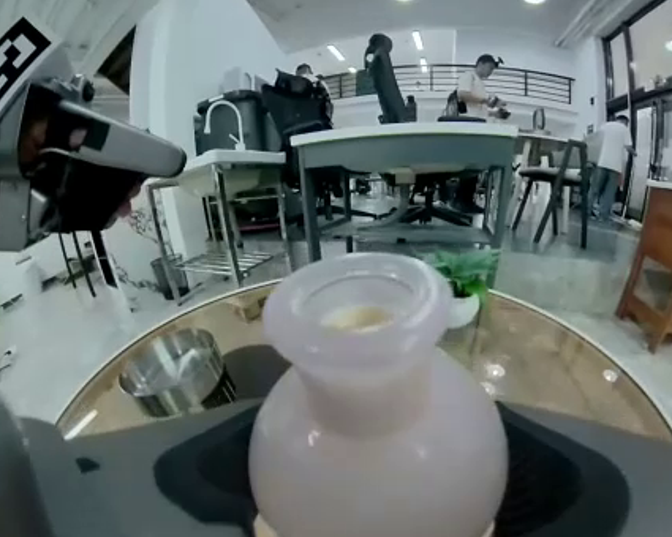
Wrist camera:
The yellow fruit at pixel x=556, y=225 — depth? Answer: I don't see the yellow fruit anywhere in the frame.
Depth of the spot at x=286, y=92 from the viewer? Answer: Close to 1.51 metres.
